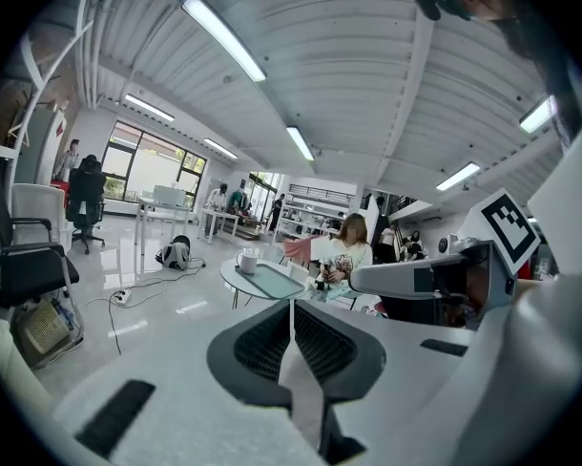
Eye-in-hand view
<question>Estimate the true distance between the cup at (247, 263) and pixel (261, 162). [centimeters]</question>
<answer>I'd say 474.6 centimeters.</answer>
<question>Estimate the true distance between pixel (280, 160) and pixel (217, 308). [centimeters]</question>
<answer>I'd say 449.7 centimeters.</answer>
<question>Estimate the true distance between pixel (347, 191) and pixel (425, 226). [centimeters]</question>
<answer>I'd say 341.1 centimeters.</answer>
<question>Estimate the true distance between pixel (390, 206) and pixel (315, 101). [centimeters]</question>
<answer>I'd say 543.9 centimeters.</answer>
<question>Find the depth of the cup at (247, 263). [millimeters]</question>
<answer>Maybe 695 millimeters.</answer>
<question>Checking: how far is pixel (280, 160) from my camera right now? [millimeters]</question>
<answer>4446 millimeters from the camera.</answer>
